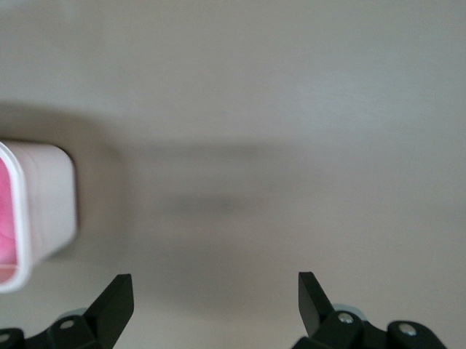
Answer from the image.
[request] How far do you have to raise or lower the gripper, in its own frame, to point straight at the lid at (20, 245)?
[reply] Down by 2.6 inches
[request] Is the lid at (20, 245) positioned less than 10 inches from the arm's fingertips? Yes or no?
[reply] No
